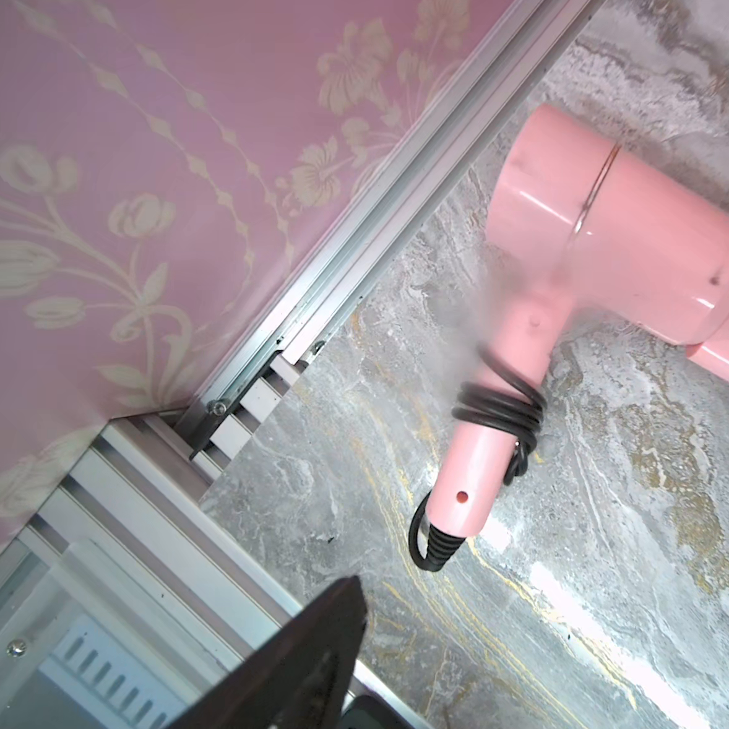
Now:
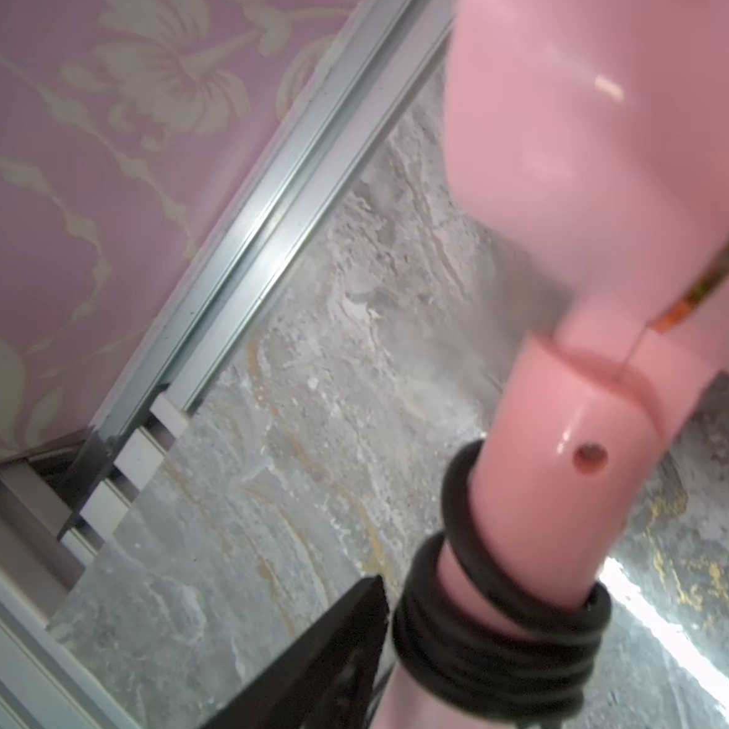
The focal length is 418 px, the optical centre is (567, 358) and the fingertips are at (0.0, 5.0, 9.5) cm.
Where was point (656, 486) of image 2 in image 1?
[568, 370]
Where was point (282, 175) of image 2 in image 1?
[349, 229]
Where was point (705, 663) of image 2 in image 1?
[597, 460]
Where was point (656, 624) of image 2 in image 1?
[573, 443]
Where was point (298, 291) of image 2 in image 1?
[384, 285]
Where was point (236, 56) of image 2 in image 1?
[341, 168]
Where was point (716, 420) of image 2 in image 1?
[593, 336]
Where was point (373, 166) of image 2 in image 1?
[426, 224]
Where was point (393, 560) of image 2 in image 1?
[433, 427]
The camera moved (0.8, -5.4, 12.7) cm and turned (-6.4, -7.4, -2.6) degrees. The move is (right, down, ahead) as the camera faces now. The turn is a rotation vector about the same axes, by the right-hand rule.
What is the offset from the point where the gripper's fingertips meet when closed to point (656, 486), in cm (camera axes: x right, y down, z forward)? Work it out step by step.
Same point in image 1: (568, 370)
Lens distortion: small
With the camera's turn undone = (568, 370) rotated by (6.4, 7.4, 2.6) degrees = (623, 324)
Parallax in y = 324 − 486 = -162 px
Pixels from centre = 324 − 358 = -34 px
Depth = (focal length × move down − pixels from centre × move ahead) / parallax = (418 × (-5.4) − (-34) × 12.7) / (-162) = (-2257.2 − (-431.8)) / (-162) = -1825.4 / (-162) = 11.3 cm
Right of the camera ≈ 2.4 cm
Down from the camera ≈ 3.2 cm
Offset = (right, down, depth) − fingertips = (2.4, 3.2, 11.3) − (0.0, 5.0, 9.5) = (2.4, -1.8, 1.8) cm
Between the fingers? no
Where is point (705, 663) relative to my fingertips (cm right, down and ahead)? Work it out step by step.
Same point in image 1: (597, 460)
Lens distortion: small
With the camera's turn undone = (597, 460) rotated by (6.4, 7.4, 2.6) degrees = (647, 415)
Parallax in y = 415 − 663 = -248 px
Pixels from centre = 415 − 358 = 57 px
Depth = (focal length × move down − pixels from centre × move ahead) / parallax = (418 × (-5.4) − 57 × 12.7) / (-248) = (-2257.2 − 723.9) / (-248) = -2981.1 / (-248) = 12.0 cm
Right of the camera ≈ 4.0 cm
Down from the camera ≈ 8.2 cm
Offset = (right, down, depth) − fingertips = (4.0, 8.2, 12.0) − (0.0, 5.0, 9.5) = (4.0, 3.2, 2.5) cm
Between the fingers? no
